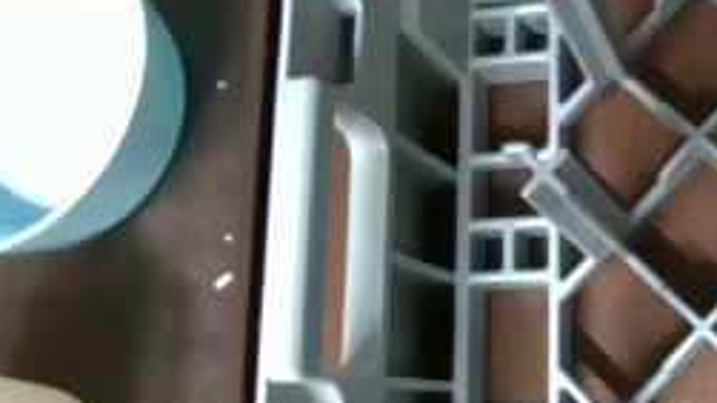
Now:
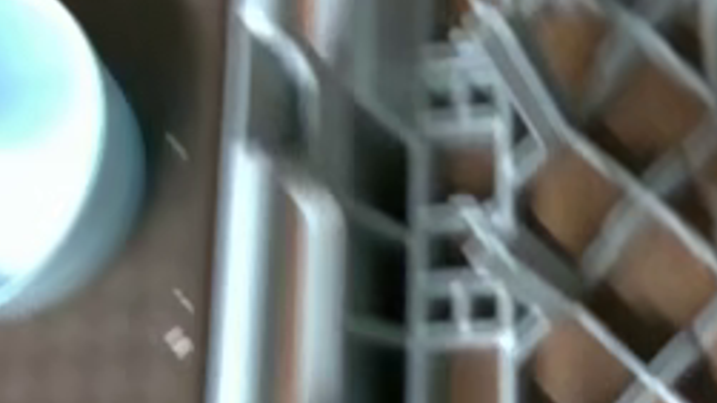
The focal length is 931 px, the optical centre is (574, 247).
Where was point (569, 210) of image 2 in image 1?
[618, 151]
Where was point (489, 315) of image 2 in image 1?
[538, 254]
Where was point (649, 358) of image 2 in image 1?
[697, 302]
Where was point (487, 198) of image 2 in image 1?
[538, 136]
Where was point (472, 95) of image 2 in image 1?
[523, 32]
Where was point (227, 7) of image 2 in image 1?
out of view
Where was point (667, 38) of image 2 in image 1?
out of view
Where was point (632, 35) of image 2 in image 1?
out of view
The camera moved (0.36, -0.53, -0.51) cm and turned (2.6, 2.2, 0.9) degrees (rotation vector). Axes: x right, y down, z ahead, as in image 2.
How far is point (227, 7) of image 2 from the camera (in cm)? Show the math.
Same point in image 1: out of view, so can't triangulate
Depth: about 33.1 cm
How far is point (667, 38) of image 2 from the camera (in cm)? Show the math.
Same point in image 1: out of view, so can't triangulate
Depth: about 29.0 cm
